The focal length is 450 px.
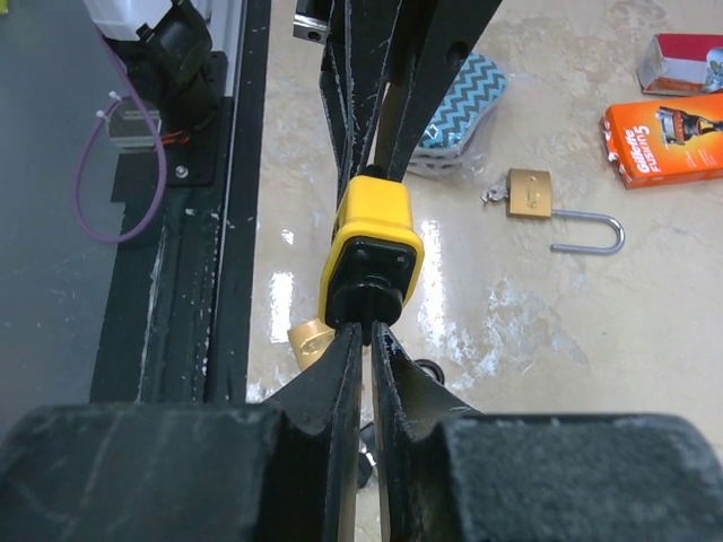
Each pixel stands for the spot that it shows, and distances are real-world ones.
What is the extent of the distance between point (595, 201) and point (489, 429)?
53.4cm

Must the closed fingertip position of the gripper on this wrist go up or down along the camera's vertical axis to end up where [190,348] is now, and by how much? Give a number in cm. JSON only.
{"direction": "down", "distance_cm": 5.3}

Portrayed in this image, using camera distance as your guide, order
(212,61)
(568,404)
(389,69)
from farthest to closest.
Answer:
(212,61), (568,404), (389,69)

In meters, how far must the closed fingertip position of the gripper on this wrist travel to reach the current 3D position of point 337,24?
0.124

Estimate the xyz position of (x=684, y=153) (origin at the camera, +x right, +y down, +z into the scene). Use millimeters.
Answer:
(350, -140, 490)

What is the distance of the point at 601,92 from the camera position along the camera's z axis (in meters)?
0.550

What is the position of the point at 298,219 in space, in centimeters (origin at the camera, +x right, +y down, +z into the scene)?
(-8.0, -6.5, 49.8)

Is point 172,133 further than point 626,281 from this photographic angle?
Yes

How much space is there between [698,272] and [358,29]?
1.569 feet

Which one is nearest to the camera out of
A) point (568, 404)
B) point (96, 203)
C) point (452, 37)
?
point (452, 37)

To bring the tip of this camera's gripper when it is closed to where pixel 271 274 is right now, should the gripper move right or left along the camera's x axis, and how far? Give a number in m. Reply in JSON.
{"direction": "left", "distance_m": 0.104}

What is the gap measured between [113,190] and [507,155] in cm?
46.0

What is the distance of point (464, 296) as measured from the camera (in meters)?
0.462

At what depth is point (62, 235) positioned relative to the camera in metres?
0.490

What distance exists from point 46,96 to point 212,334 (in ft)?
1.305

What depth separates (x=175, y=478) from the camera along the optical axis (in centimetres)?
3.1

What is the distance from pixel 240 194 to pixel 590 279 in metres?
0.397

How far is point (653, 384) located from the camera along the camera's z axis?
0.427 m

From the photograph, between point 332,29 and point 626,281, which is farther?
point 626,281

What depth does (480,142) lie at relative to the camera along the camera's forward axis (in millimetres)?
491

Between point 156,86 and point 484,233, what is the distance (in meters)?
0.372

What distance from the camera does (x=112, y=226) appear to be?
1.616 feet

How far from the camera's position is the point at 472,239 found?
48.4 cm

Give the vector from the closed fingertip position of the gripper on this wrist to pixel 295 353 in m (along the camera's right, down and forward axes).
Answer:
(-0.071, 0.056, 0.282)

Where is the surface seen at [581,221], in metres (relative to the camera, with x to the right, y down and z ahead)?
(0.233, -0.062, 0.489)

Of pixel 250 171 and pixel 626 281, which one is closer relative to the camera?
pixel 626 281

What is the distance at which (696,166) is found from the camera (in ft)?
1.586
